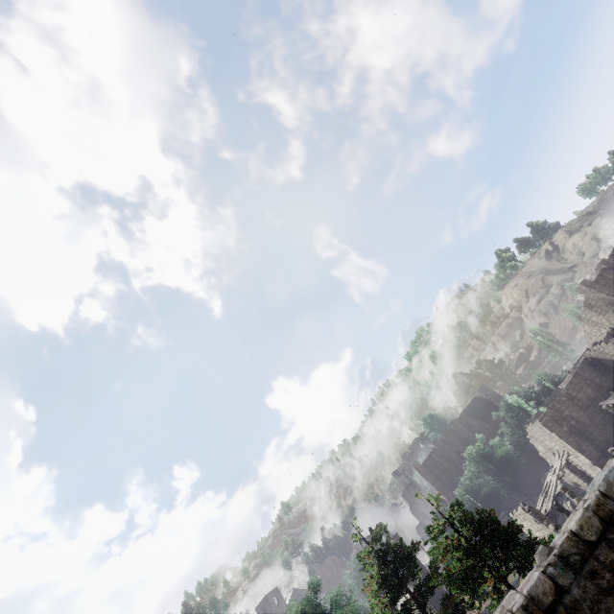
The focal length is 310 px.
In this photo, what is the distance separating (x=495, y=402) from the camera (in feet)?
184

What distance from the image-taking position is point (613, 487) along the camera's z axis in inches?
271

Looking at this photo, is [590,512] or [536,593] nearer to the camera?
[536,593]

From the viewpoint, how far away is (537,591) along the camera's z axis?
625 centimetres

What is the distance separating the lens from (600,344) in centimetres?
3116

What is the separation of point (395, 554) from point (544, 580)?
16.0 metres

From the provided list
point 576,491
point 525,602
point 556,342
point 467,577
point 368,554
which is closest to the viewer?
point 525,602

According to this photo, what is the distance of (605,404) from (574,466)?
690cm

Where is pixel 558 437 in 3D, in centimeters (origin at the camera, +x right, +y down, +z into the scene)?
(2367, 1231, 2886)

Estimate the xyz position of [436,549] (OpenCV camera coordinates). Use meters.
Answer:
(5.32, 9.99, 12.66)

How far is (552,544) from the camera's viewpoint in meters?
7.05

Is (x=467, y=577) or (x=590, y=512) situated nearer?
(x=590, y=512)

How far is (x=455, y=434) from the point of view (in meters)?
51.2

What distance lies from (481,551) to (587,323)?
43289mm

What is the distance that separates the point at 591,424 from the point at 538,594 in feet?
107

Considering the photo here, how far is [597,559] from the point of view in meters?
6.36

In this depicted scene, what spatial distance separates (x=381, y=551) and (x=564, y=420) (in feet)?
75.0

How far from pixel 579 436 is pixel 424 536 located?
190ft

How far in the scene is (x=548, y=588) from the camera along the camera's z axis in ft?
20.5

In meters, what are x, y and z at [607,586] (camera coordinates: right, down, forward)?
(5.98, 5.56, 6.11)

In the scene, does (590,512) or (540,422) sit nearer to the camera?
(590,512)

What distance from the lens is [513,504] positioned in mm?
44750

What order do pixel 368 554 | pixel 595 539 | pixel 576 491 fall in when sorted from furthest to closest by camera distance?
pixel 576 491 > pixel 368 554 > pixel 595 539
